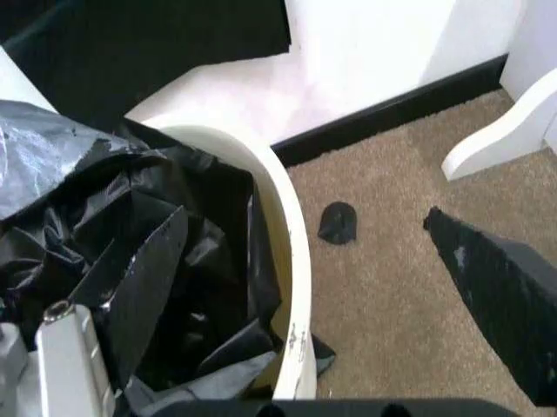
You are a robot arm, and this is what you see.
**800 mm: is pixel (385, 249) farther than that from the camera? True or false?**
False.

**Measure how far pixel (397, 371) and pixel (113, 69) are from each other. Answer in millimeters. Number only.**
463

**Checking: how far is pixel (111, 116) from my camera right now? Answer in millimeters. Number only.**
383

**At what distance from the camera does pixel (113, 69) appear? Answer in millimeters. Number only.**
351

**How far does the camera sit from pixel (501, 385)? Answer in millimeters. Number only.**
331

